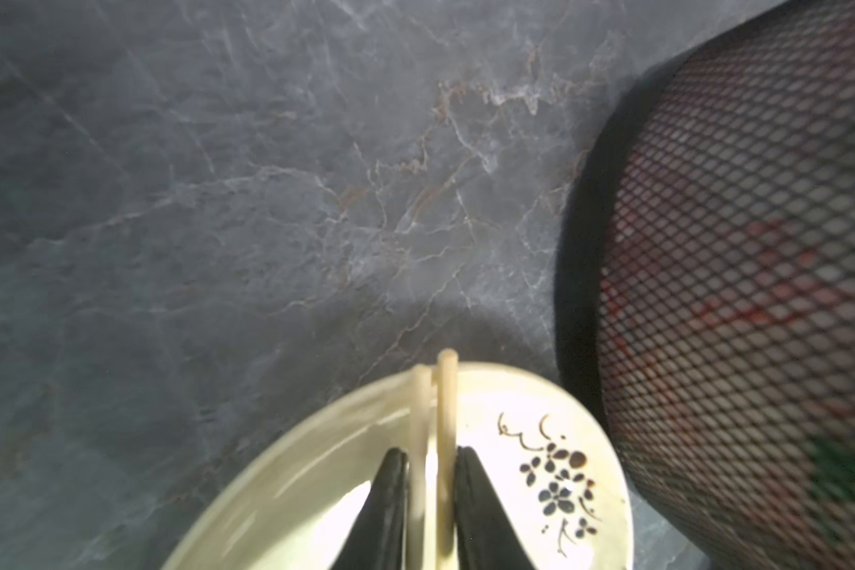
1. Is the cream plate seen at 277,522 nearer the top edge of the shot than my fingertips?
No
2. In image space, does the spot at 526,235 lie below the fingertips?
No
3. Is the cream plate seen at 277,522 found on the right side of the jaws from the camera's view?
No
